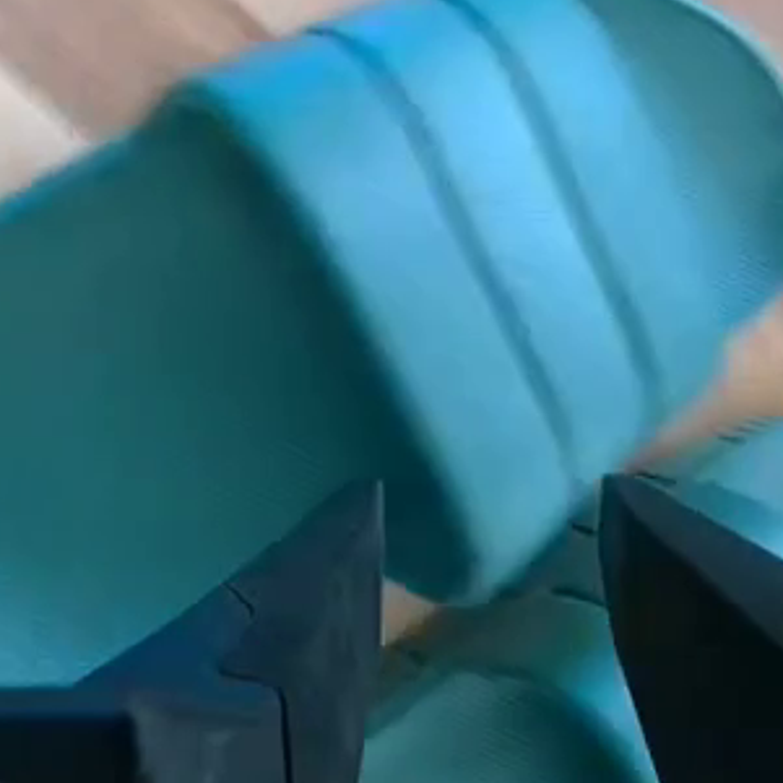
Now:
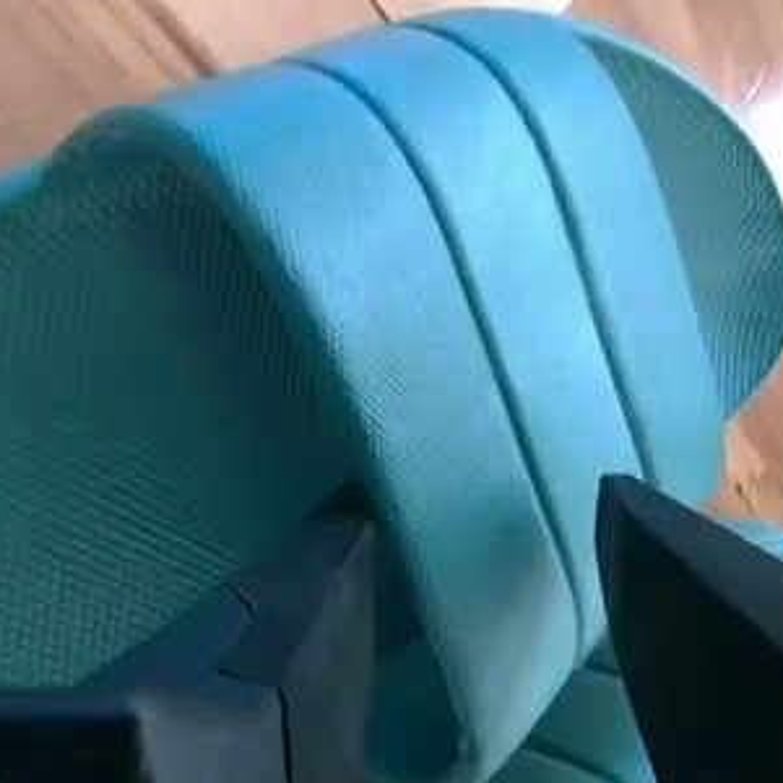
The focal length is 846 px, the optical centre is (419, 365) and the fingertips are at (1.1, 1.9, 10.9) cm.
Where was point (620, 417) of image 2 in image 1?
[614, 330]
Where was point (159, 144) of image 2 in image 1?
[210, 112]
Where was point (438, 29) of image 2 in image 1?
out of view
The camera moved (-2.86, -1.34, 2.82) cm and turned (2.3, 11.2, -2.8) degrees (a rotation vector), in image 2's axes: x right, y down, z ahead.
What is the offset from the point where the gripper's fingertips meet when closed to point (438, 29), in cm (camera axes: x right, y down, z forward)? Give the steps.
In image 1: out of view, so can't triangulate
Depth ≈ 11.7 cm
Right of the camera = (x − centre x) × depth / focal length = (438 − 419) × 11.7 / 846 = 0.3 cm
Down from the camera = (y − centre y) × depth / focal length = (29 − 365) × 11.7 / 846 = -4.6 cm
Offset = (right, down, depth) − fingertips = (0.3, -4.6, 11.7) − (1.1, 1.9, 10.9) = (-0.8, -6.5, 0.8) cm
Between the fingers? no
